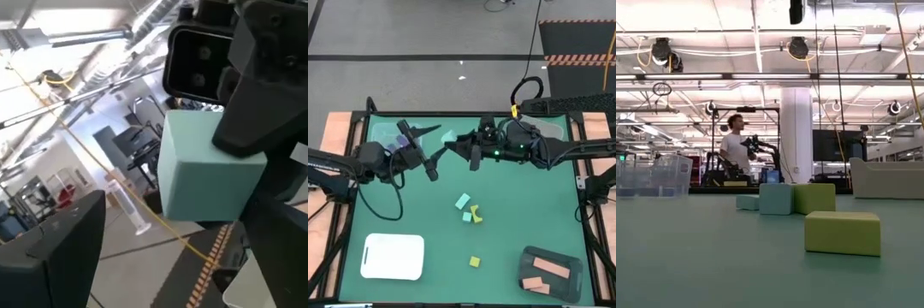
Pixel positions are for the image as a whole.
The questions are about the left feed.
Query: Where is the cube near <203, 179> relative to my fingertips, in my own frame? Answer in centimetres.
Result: Right 0.8 centimetres, then up 1.7 centimetres, then back 1.2 centimetres
